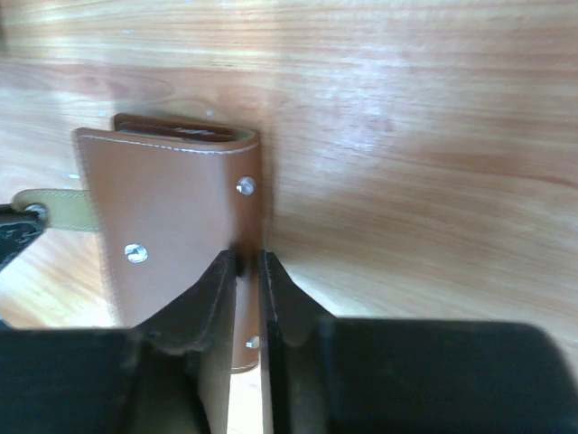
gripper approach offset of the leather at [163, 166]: 2 cm
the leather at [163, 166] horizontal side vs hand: left
